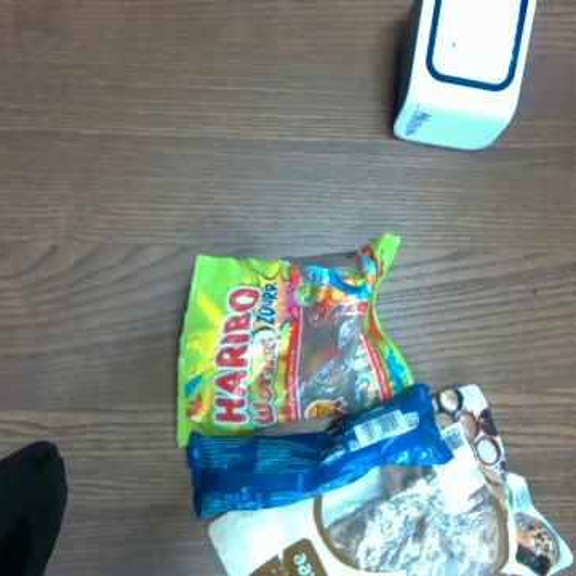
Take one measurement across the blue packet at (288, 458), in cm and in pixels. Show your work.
True span ≈ 17.7 cm
Edges: (193, 479), (435, 426)
Span in pixels = √((435 - 193)² + (479 - 426)²) = 248 px
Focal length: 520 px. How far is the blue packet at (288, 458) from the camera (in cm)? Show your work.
Depth = focal length × true span / span in pixels = 520 × 17.7 / 248 = 37.1 cm
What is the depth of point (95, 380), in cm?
38.0
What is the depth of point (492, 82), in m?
0.397
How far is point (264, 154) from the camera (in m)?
0.426
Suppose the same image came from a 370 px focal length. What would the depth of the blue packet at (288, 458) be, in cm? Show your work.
Depth = focal length × true span / span in pixels = 370 × 17.7 / 248 = 26.4 cm
